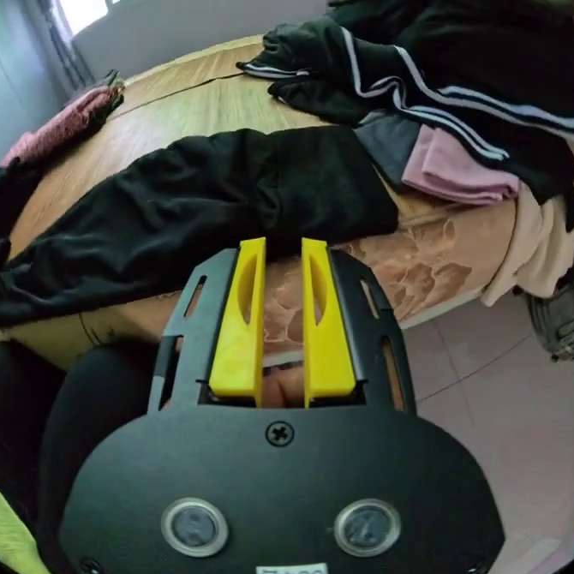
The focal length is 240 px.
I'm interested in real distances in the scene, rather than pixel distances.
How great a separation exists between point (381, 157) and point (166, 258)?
299 mm

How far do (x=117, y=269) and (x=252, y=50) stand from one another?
1.089m

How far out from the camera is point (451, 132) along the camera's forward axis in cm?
23.5

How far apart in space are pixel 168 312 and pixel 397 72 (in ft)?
1.620

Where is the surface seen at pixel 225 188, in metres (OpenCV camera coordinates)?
(-0.072, -0.115, 0.259)

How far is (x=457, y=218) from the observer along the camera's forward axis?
23.6 centimetres

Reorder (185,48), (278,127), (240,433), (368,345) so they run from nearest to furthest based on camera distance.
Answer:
1. (240,433)
2. (368,345)
3. (278,127)
4. (185,48)

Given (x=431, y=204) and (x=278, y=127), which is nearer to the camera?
(x=431, y=204)

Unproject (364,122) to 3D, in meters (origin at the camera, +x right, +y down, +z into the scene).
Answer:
(0.130, -0.266, 0.321)

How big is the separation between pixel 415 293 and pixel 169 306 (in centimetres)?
30.3

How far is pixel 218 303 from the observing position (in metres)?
0.084

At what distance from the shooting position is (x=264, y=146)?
285mm

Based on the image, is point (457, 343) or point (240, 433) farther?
point (457, 343)

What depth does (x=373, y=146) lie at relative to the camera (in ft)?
0.947

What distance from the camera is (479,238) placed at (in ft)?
0.835

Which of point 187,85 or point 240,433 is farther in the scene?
point 187,85

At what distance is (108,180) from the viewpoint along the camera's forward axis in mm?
293

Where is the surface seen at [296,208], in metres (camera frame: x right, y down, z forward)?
(0.010, -0.083, 0.244)

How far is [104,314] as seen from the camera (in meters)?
0.260

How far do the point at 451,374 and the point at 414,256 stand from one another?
625 mm

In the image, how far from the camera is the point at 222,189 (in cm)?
26.0

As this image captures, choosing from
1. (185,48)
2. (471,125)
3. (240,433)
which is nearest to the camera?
(240,433)

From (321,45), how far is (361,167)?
0.380 meters
